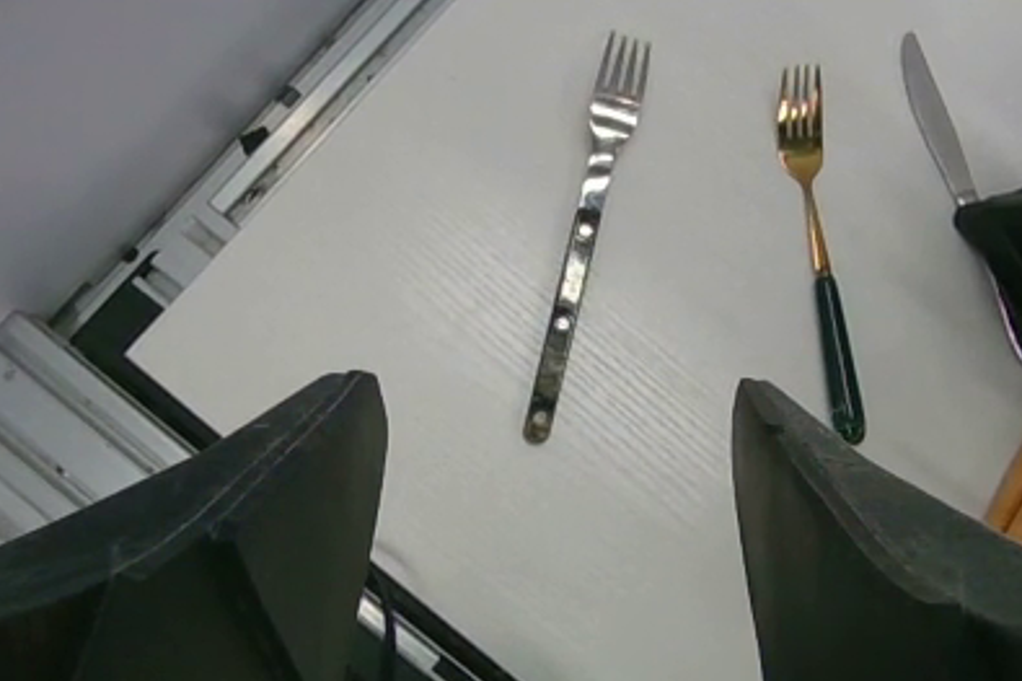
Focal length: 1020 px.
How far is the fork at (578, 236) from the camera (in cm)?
52.1
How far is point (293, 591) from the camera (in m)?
0.107
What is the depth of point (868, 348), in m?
0.505
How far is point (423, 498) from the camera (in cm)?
47.1
